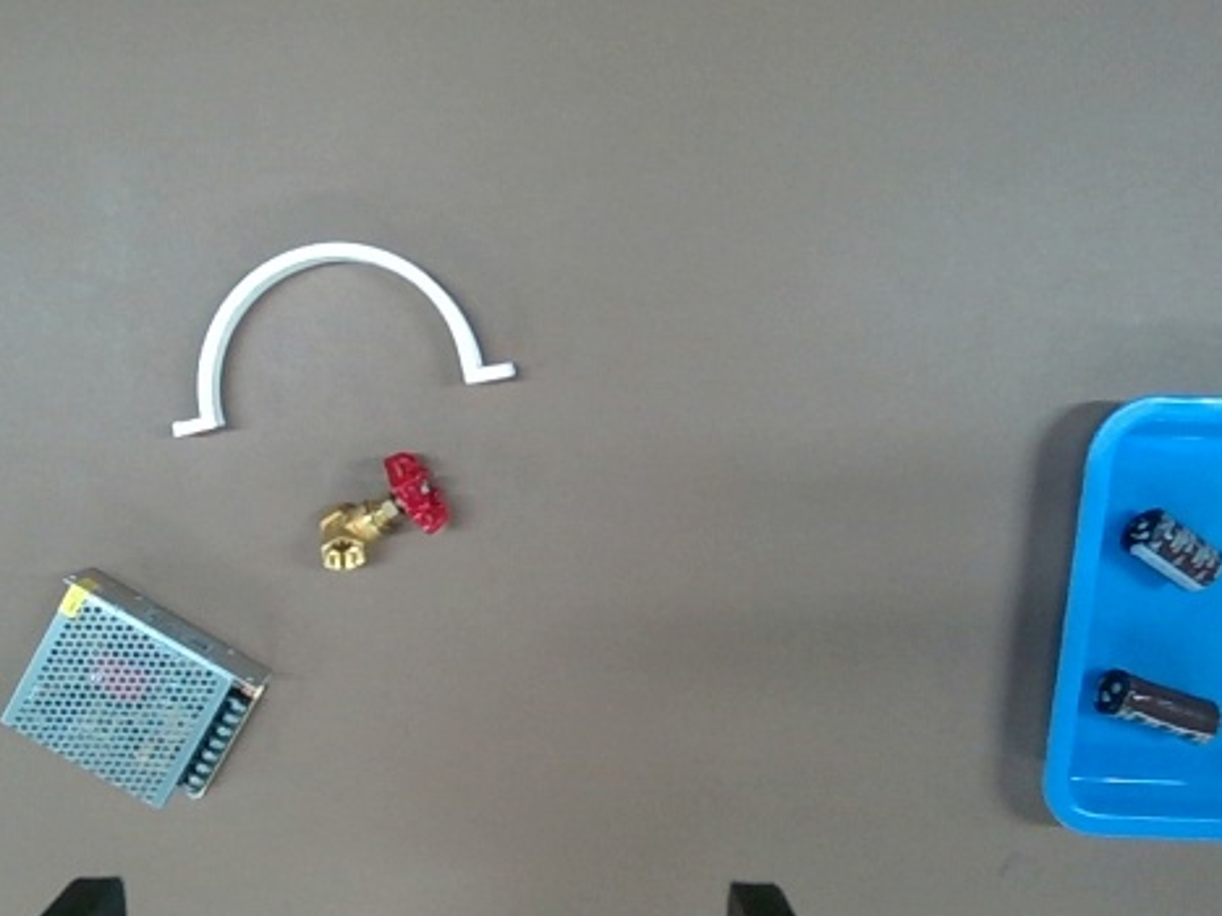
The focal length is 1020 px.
<question>Would you need to subtract from the dark electrolytic capacitor seen at (1136,700)'s x-coordinate to reach the centre's x?
Options: yes | no</question>
<answer>yes</answer>
<question>If the dark electrolytic capacitor seen at (1136,700) had been mistakenly moved to exactly where the white curved bracket seen at (320,255) is, which way would it need to go back in the image, left or right?
Options: right | left</question>
<answer>right</answer>
